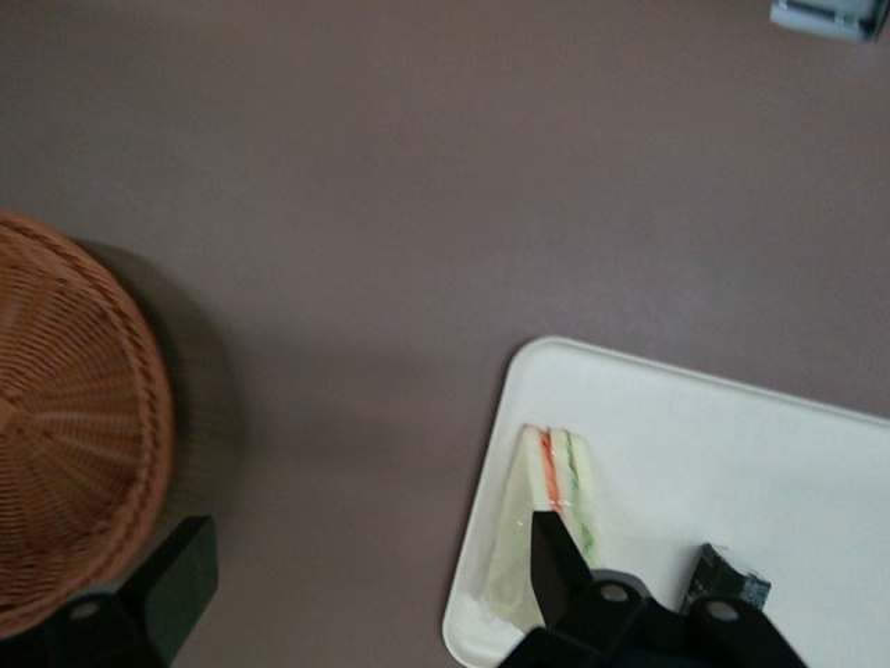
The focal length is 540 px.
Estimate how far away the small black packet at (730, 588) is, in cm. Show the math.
Physical size ~ 5.6 cm
Edges: (692, 576), (764, 600)
Size in pixels = sqrt((764 - 692)**2 + (600 - 576)**2) = 76 px
Depth = focal length * physical size / size in pixels = 540 * 5.6 / 76 = 39.8 cm
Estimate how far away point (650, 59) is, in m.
0.40
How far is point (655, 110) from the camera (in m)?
0.40
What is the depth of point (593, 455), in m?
0.41
